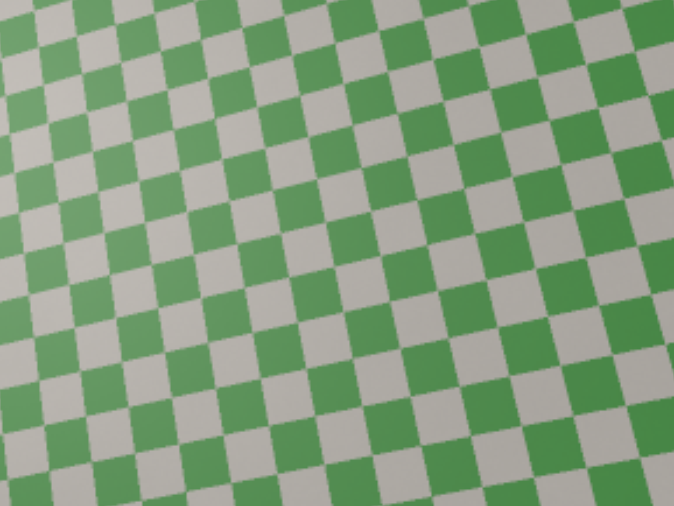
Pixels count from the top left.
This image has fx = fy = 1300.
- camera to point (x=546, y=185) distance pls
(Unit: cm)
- Depth: 21.9 cm.
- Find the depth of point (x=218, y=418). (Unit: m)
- About 0.221 m from the camera.
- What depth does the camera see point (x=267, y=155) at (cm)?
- The depth is 23.0 cm.
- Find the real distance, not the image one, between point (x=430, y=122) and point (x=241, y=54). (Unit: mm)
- Estimated: 37 mm.
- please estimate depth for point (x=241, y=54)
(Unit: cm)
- Its depth is about 23.5 cm.
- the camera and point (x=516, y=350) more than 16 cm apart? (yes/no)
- Yes
